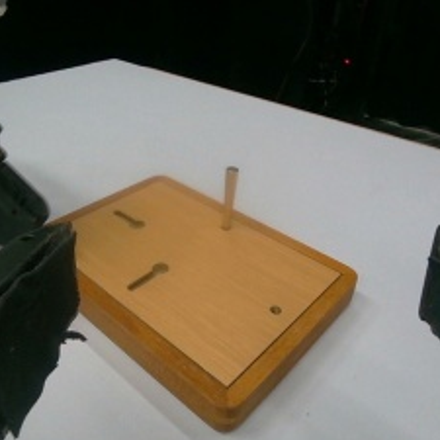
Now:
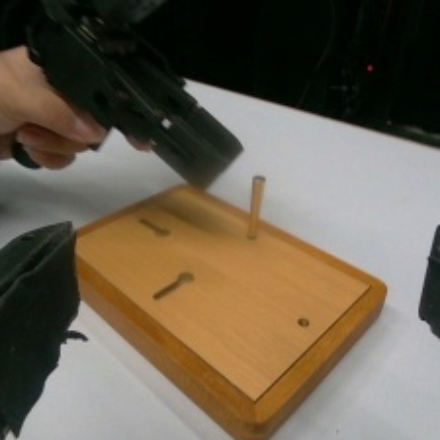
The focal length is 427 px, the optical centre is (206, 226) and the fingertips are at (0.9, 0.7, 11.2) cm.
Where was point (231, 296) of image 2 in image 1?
[205, 285]
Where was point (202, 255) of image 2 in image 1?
[176, 245]
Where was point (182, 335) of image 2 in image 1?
[156, 324]
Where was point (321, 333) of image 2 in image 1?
[293, 320]
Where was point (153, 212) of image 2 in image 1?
[128, 203]
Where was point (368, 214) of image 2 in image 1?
[341, 204]
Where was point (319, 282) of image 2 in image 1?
[292, 271]
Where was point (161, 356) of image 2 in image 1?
[135, 346]
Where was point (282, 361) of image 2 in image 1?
[255, 347]
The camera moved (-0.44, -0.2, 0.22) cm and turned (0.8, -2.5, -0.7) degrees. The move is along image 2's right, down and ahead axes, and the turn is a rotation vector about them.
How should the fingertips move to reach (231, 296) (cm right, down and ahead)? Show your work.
In image 1: (205, 285)
Lens distortion: small
Corrected for the turn = (205, 285) rotated by (-0.8, 2.5, 0.7) degrees = (223, 291)
Shift in x = 223 - 231 = -8 px, too small to triangulate
Depth ≈ 22.9 cm
Right of the camera = (x - centre x) × depth / focal length = (231 - 206) × 22.9 / 427 = 1.3 cm
Down from the camera = (y - centre y) × depth / focal length = (296 - 226) × 22.9 / 427 = 3.8 cm
From the fingertips = (right, down, depth) - fingertips = (1.3, 3.8, 22.9) - (0.9, 0.7, 11.2) = (0.4, 3.1, 11.7) cm
Would closing now pinch that exact spot? no
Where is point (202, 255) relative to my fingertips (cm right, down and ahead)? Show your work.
In image 1: (176, 245)
Lens distortion: small
Corrected for the turn = (176, 245) rotated by (-0.8, 2.5, 0.7) degrees = (194, 251)
Shift in x = 194 - 202 = -8 px, too small to triangulate
Depth ≈ 25.8 cm
Right of the camera = (x - centre x) × depth / focal length = (202 - 206) × 25.8 / 427 = -0.2 cm
Down from the camera = (y - centre y) × depth / focal length = (255 - 226) × 25.8 / 427 = 1.8 cm
From the fingertips = (right, down, depth) - fingertips = (-0.2, 1.8, 25.8) - (0.9, 0.7, 11.2) = (-1.1, 1.1, 14.6) cm
Would closing now pinch that exact spot? no
